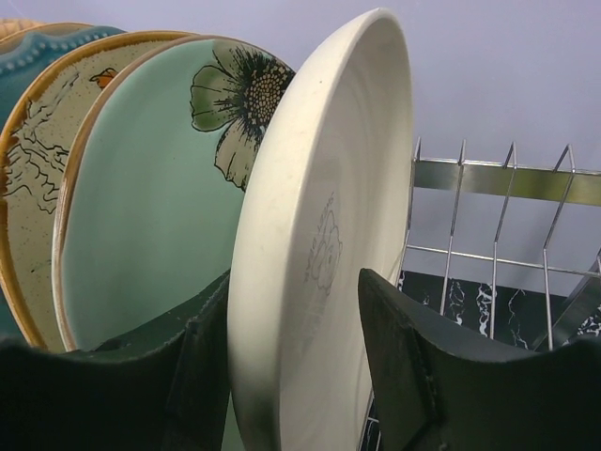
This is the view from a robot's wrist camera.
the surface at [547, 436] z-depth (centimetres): 4
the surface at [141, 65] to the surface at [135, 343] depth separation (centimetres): 5
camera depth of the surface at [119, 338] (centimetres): 8
